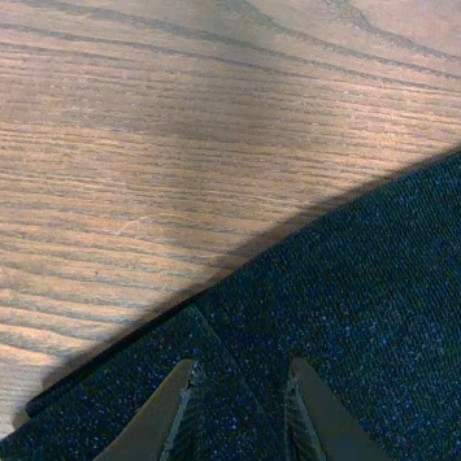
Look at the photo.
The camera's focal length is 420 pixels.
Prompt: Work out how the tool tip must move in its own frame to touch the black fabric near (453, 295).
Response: right 13.5 cm / down 7.7 cm / forward 14.4 cm

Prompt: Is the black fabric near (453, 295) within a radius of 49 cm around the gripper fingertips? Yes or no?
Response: yes

